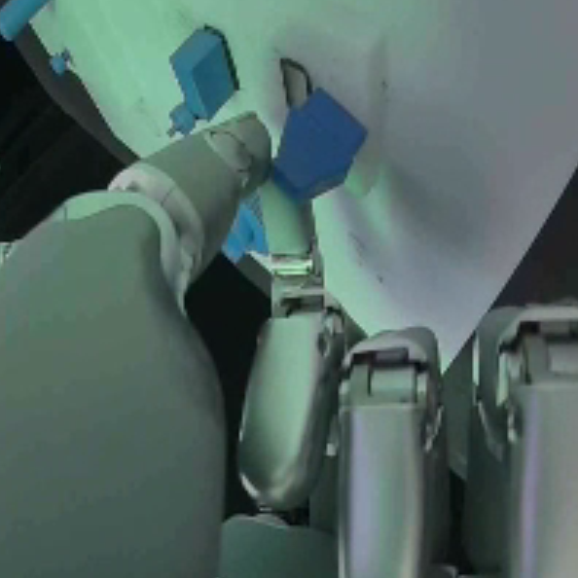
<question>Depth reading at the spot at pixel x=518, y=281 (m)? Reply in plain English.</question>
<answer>Roughly 0.119 m from the viewpoint.</answer>
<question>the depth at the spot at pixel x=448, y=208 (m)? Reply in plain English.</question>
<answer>Approximately 0.120 m.</answer>
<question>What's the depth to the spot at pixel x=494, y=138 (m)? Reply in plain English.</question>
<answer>Depth: 0.091 m.</answer>
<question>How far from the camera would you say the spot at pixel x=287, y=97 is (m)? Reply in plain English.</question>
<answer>Somewhere near 0.121 m.</answer>
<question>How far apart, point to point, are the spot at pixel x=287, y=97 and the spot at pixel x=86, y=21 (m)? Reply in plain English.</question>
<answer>Estimated: 0.154 m.</answer>
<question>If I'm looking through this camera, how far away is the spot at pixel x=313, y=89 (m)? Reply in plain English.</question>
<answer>Depth: 0.113 m.</answer>
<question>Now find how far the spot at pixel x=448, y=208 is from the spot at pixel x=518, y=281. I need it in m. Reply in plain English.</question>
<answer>It's about 0.031 m.</answer>
